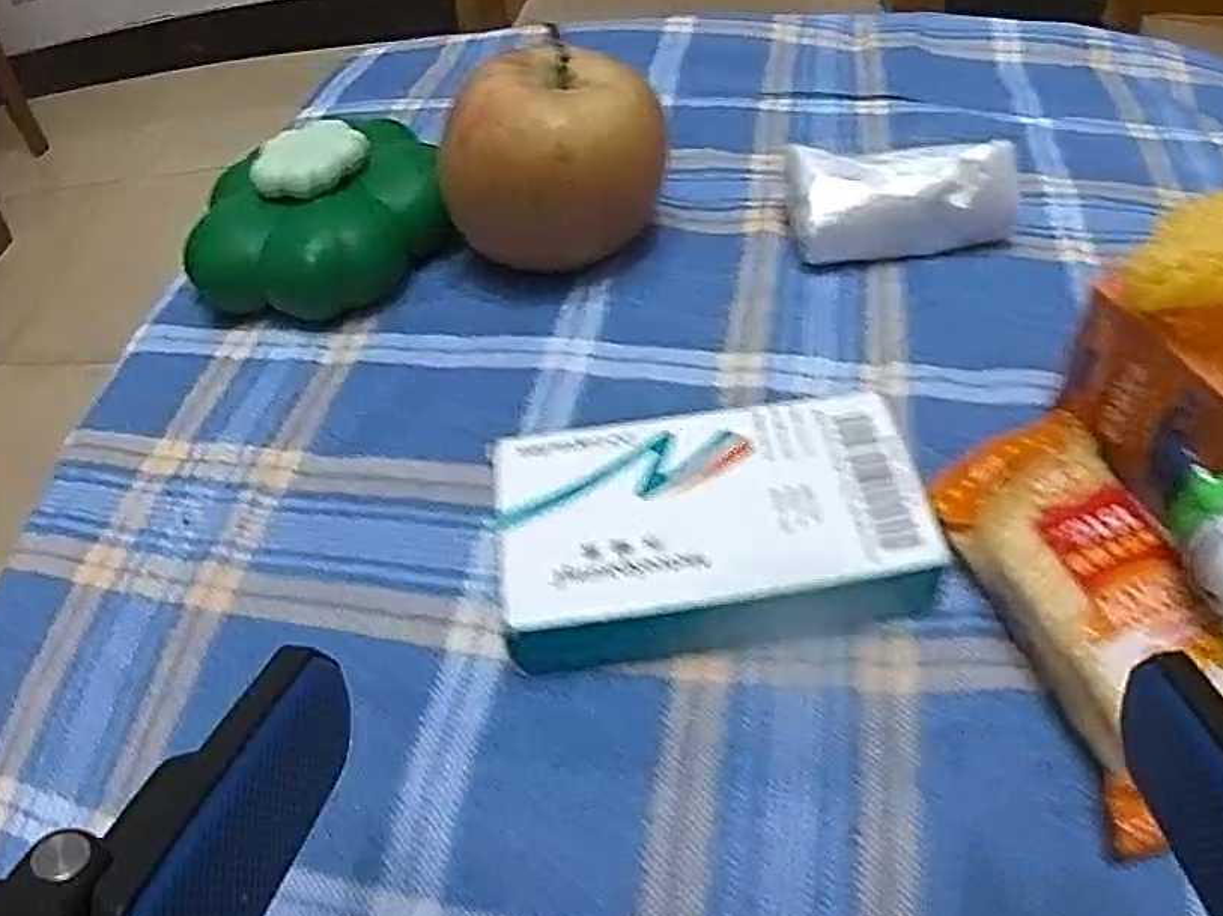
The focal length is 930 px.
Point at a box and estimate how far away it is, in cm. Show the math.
Position in the image: (739, 525)
Opposite edges: (499, 558), (925, 500)
Apparent size = sqrt((925 - 499)**2 + (558 - 500)**2) = 430 px
Physical size ~ 8.8 cm
Depth = focal length * physical size / apparent size = 930 * 8.8 / 430 = 19.0 cm
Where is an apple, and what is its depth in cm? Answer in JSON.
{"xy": [555, 139], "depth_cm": 23.9}
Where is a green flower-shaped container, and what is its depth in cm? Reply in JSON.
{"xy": [339, 254], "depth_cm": 24.8}
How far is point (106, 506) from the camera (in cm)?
20.2
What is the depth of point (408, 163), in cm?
27.5
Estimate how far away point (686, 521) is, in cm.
18.5
